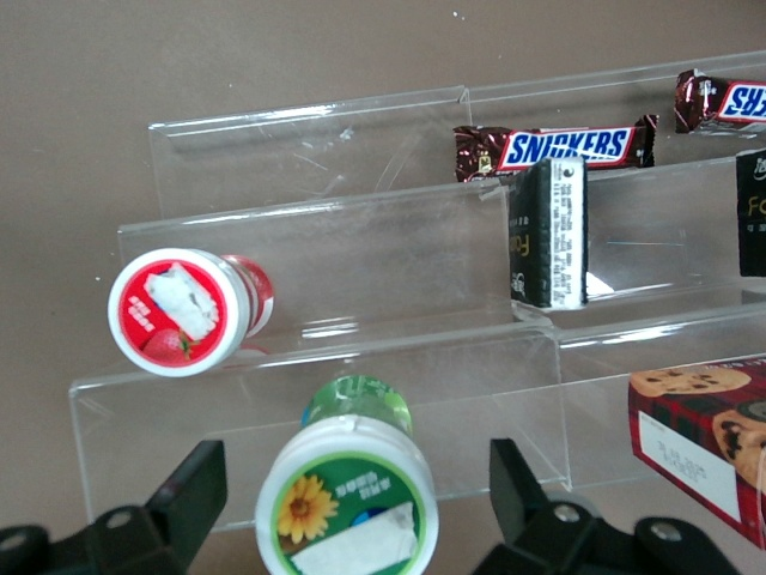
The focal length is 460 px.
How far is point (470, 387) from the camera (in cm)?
22.7
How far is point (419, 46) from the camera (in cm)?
35.9
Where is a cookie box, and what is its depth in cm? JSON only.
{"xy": [706, 437], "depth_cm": 16.5}
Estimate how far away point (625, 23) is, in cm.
36.4
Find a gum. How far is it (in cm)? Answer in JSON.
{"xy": [347, 497], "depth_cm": 13.5}
